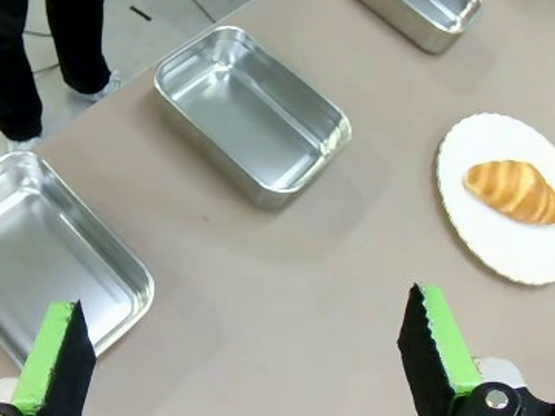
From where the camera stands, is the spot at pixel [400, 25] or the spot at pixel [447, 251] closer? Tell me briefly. The spot at pixel [447, 251], I think.
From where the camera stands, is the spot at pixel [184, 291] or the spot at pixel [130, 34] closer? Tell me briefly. The spot at pixel [184, 291], I think.
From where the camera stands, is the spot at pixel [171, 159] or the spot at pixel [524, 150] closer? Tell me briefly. The spot at pixel [171, 159], I think.
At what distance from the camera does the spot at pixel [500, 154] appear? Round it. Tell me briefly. It's roughly 66 centimetres from the lens.
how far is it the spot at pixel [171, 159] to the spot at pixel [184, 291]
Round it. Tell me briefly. Around 14 centimetres, point to point.
